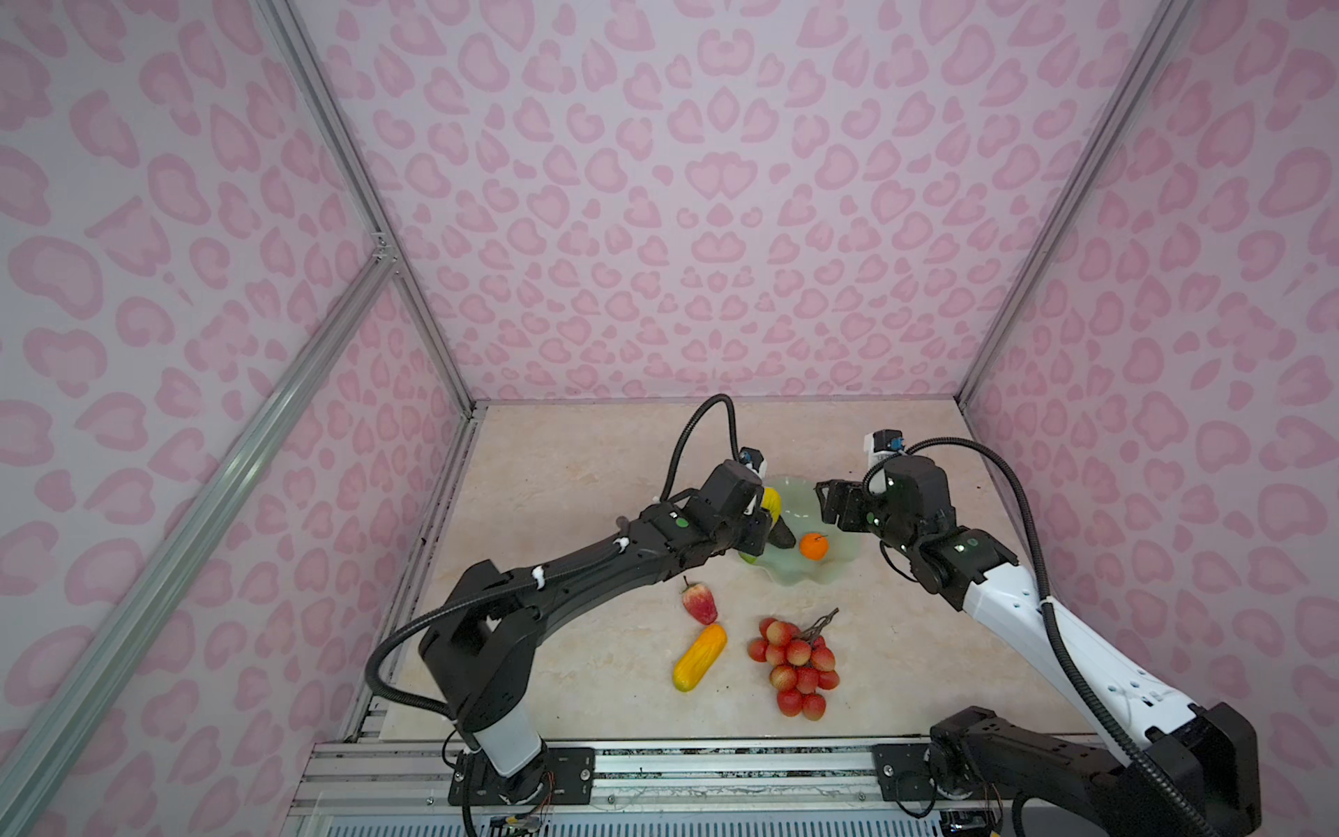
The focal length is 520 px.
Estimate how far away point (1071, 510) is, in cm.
95.1
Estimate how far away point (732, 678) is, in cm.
83.8
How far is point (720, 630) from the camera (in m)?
0.861
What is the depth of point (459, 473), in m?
1.138
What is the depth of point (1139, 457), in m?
0.807
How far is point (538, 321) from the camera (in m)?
1.101
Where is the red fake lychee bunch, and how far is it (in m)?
(803, 666), 0.795 m
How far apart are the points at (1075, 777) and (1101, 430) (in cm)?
62.0
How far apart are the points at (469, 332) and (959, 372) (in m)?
1.110
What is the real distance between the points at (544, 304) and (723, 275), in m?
0.370
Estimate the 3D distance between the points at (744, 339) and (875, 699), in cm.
72.9
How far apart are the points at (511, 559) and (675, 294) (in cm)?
60.9
